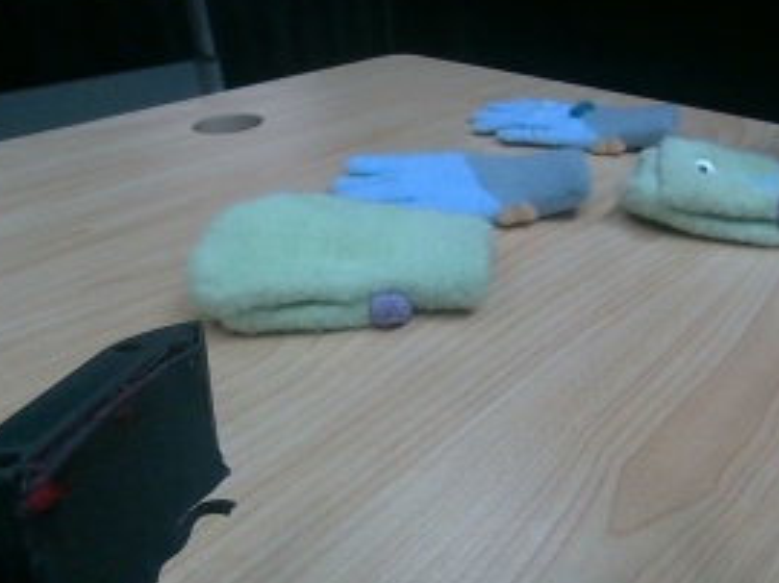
### Need depth of the green mitten seen at (310, 264) from the camera.
A) 34.9 centimetres B) 22.9 centimetres C) 15.1 centimetres D) 9.9 centimetres
B

### Along its longest axis, how long is the green mitten seen at (310, 264)?
A) 10.7 centimetres B) 37.8 centimetres C) 20.1 centimetres D) 5.7 centimetres
A

### If I'm looking through this camera, how far away is the blue glove seen at (509, 191)?
A) 49.0 centimetres B) 30.5 centimetres
B

